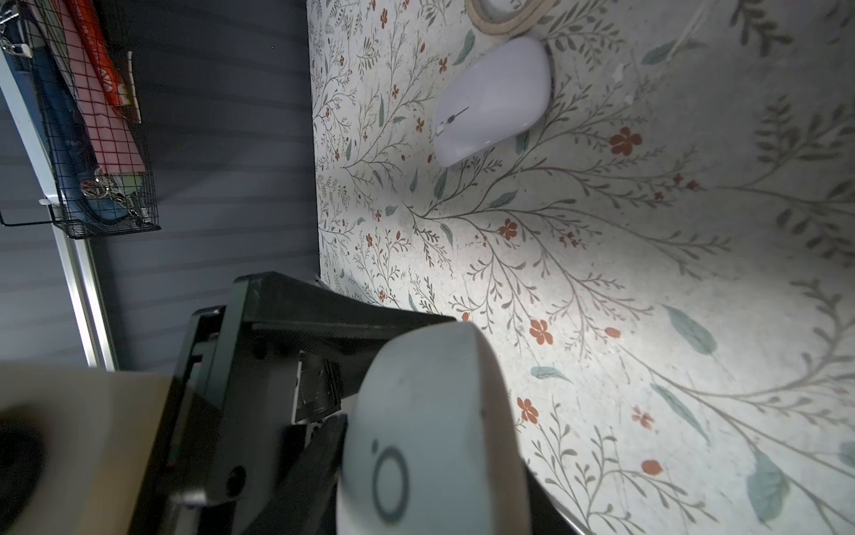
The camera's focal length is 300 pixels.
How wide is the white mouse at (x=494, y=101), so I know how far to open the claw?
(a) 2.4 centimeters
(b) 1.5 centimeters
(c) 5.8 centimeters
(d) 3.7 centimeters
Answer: c
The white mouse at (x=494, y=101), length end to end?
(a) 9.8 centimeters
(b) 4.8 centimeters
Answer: a
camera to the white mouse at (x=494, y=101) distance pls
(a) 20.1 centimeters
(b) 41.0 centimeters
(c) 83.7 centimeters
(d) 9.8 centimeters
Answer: a
